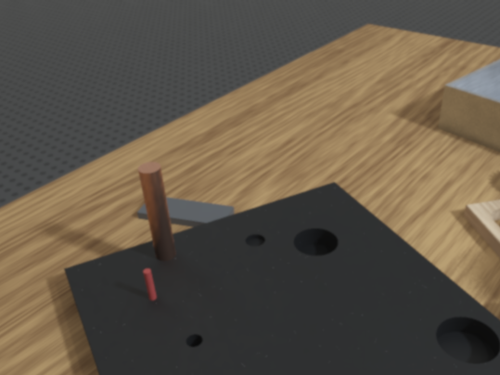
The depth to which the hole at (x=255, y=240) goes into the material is 4 mm.
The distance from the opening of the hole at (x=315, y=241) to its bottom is 14 mm.
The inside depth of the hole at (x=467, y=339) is 12 mm.
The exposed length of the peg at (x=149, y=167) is 63 mm.
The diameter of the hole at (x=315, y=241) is 29 mm.
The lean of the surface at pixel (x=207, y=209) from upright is 90 degrees.
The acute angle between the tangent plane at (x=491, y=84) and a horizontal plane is 90 degrees.
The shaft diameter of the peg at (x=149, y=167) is 13 mm.
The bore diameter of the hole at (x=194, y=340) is 9 mm.
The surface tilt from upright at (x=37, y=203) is 90 degrees.
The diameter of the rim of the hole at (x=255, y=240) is 13 mm.
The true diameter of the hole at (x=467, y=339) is 32 mm.
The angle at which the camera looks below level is 32 degrees.
